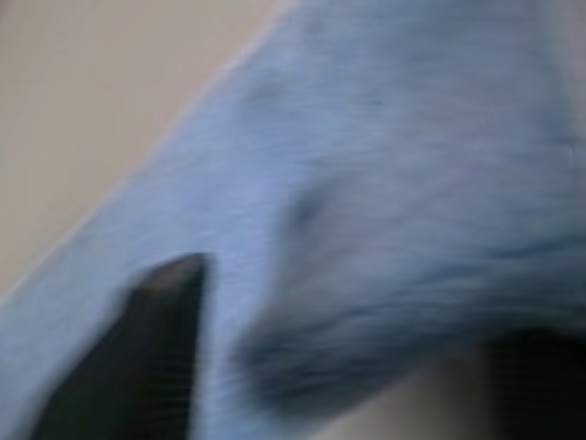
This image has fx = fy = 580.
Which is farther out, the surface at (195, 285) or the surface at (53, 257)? The surface at (53, 257) lies farther out.
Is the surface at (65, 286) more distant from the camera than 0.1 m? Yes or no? yes
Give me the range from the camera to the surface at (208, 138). The surface at (208, 138) sits about 0.150 m away.
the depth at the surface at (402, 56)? 0.101 m, roughly.
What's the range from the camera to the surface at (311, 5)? Estimated at 0.121 m.
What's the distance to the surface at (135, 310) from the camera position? About 0.080 m.
